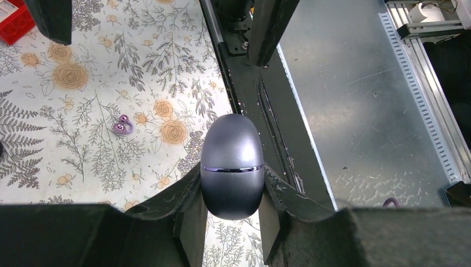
Estimate, in the real 3D scene, the distance from the lavender-grey oval case @ (233,172) to the red box @ (18,23). I need it in inches.
The distance is about 16.6 inches.
The lavender-grey oval case @ (233,172), length end to end in inches?
Approximately 1.8 inches.
Find the distance between the lavender-grey oval case @ (233,172) and the camera. I need it in inches.
Approximately 3.6 inches.
Checking: how far is the red box @ (18,23) from my camera right now in inches?
The depth is 13.0 inches.
Width of the lavender-grey oval case @ (233,172) greater than 0.4 inches? (yes/no)
Yes.
